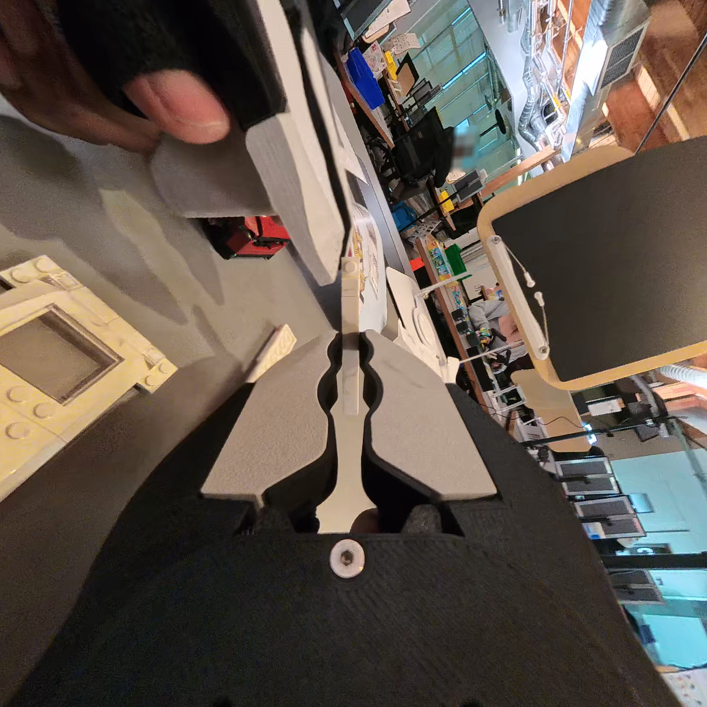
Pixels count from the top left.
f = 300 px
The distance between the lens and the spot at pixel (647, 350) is 428 millimetres.
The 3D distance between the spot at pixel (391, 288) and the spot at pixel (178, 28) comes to 398 millimetres.
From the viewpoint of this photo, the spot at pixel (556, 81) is 4784 millimetres away.
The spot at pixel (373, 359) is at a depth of 108 millimetres.
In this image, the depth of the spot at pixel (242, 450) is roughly 73 millimetres.
